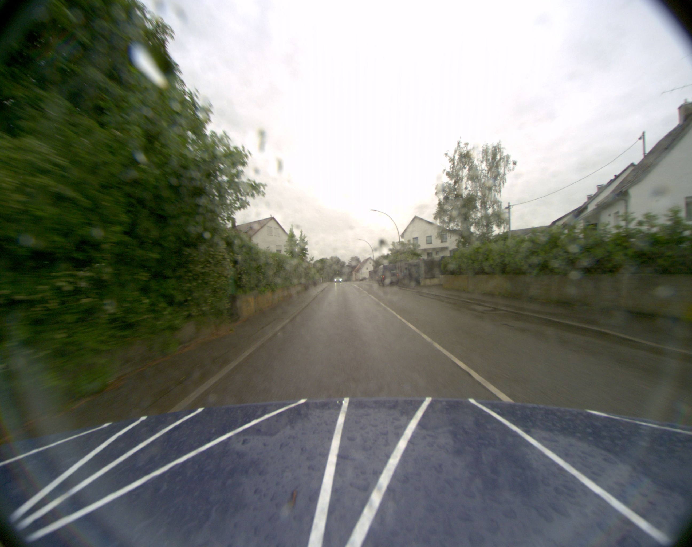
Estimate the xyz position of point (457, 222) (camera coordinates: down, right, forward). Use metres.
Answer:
(-6.02, 12.38, 27.31)

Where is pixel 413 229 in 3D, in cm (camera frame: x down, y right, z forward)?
(-804, 1136, 4183)

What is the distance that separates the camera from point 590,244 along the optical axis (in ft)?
25.7

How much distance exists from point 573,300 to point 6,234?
12472mm

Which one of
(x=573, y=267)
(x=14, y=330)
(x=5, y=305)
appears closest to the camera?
(x=5, y=305)

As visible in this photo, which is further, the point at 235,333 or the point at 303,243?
the point at 303,243

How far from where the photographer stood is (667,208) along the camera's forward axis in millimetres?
12458

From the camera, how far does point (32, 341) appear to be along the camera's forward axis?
9.88 feet

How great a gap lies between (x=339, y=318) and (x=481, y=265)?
368 inches

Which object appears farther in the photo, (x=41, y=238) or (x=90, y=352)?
(x=90, y=352)

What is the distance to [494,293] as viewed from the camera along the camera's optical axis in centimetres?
1241

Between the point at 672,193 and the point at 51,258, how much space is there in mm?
22456

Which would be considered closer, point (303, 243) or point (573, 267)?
point (573, 267)

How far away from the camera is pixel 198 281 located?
5573mm

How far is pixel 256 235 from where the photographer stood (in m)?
33.6

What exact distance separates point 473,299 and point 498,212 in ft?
43.0

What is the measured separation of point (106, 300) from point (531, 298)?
503 inches

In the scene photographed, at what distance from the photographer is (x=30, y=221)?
8.74ft

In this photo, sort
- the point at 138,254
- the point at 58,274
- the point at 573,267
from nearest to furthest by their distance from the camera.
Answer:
the point at 58,274 < the point at 138,254 < the point at 573,267

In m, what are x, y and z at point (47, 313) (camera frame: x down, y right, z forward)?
(0.45, -3.58, 2.90)

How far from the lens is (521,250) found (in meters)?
10.8

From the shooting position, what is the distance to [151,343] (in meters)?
4.28

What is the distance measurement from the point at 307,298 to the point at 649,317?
1440cm
